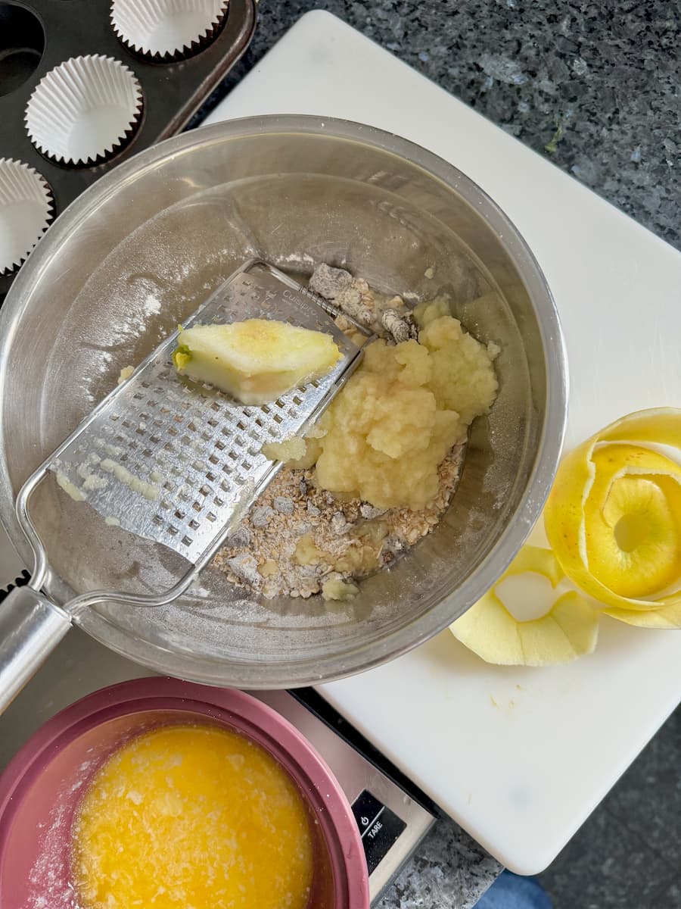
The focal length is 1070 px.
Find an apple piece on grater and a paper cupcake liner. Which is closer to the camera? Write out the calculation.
Apple piece on grater: pixel (254, 357), depth ≈ 47.2 cm
Paper cupcake liner: pixel (83, 110), depth ≈ 55.9 cm
Comparison: 47.2 < 55.9
Closer: apple piece on grater
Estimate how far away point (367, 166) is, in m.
0.474
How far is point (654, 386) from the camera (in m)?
0.513
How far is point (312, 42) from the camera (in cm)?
53.9
